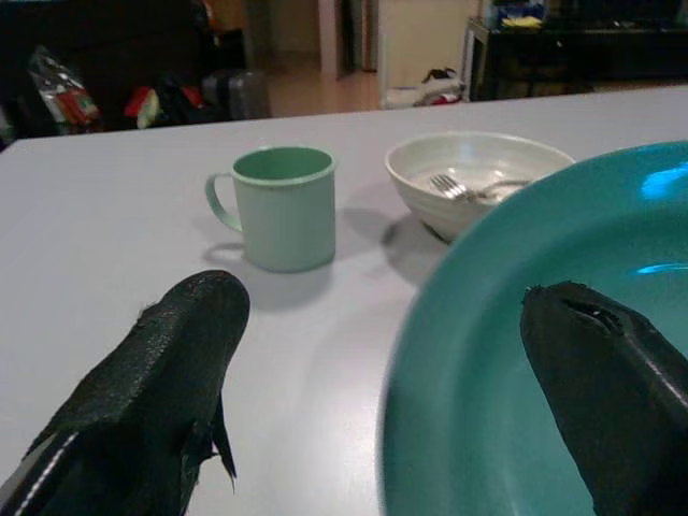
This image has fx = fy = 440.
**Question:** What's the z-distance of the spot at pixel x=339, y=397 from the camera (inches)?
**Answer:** 10.1 in.

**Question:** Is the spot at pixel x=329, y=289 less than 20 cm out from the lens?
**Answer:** No.

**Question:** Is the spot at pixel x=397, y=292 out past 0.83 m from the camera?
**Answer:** No.

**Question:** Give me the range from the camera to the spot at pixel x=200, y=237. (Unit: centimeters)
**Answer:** 40.8 cm.

